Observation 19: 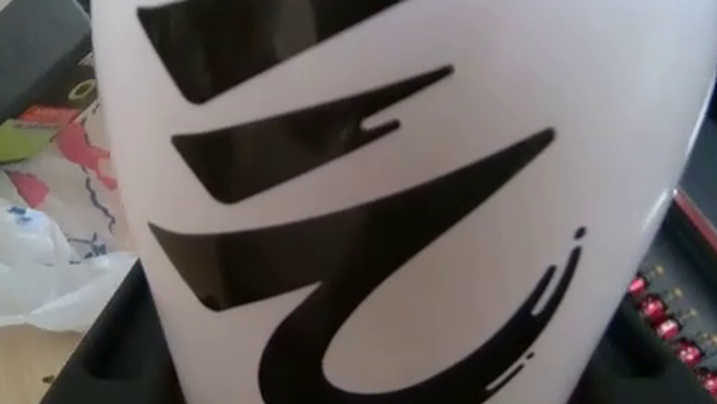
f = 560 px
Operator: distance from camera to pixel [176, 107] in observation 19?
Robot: Approx. 53 mm.
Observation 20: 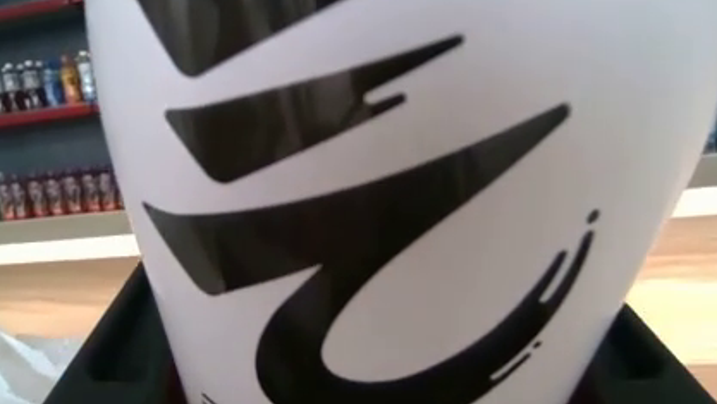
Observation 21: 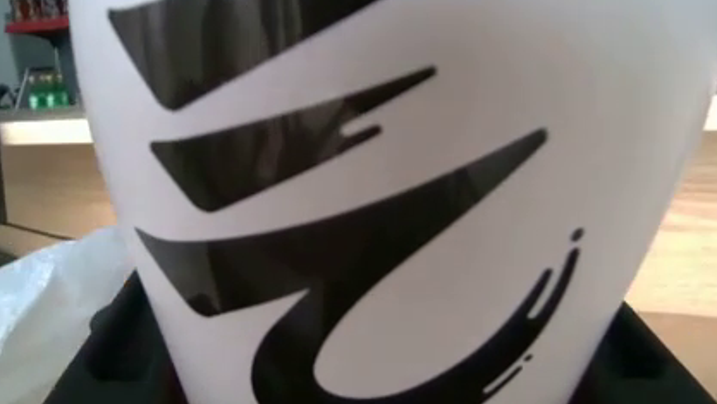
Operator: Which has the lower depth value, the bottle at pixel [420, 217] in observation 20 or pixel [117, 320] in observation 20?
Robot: The bottle at pixel [420, 217] in observation 20.
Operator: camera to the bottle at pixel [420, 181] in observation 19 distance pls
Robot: Approx. 53 mm.
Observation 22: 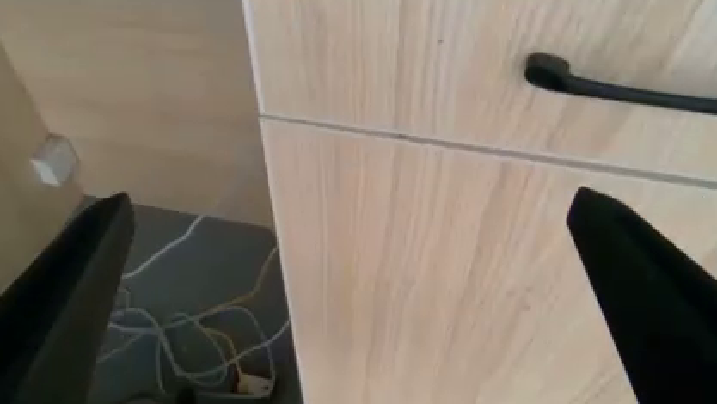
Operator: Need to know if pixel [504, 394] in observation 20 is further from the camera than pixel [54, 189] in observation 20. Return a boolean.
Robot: False
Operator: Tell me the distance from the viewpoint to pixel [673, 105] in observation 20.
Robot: Approx. 56 mm.
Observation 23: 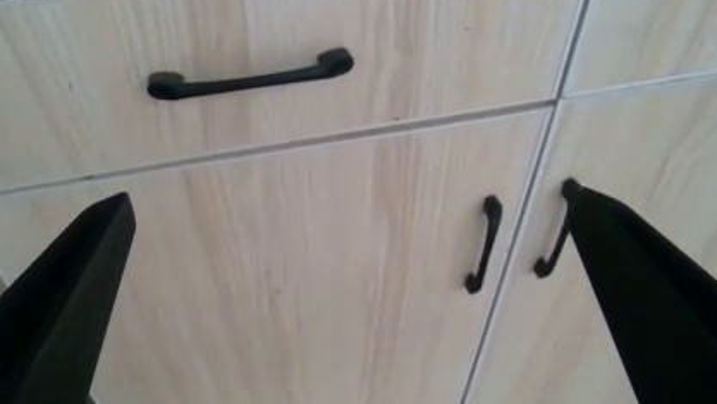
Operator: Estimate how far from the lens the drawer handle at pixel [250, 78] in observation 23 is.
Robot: Approx. 348 mm.
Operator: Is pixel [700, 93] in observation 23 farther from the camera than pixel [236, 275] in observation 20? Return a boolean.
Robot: True
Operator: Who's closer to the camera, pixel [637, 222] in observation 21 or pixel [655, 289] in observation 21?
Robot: Pixel [637, 222] in observation 21.
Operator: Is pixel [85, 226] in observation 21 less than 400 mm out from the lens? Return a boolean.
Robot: False
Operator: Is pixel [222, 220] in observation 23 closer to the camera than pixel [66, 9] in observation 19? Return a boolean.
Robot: False
